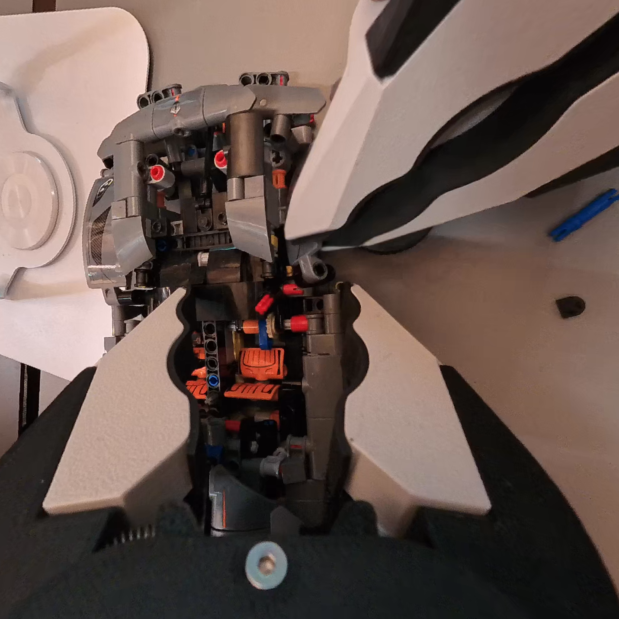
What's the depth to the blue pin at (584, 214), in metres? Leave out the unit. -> 0.148
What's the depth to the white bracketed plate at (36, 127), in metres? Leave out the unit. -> 0.210
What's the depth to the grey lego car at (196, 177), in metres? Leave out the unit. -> 0.149
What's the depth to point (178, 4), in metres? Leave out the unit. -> 0.185
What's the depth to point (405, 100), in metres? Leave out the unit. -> 0.076
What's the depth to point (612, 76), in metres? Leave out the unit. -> 0.078
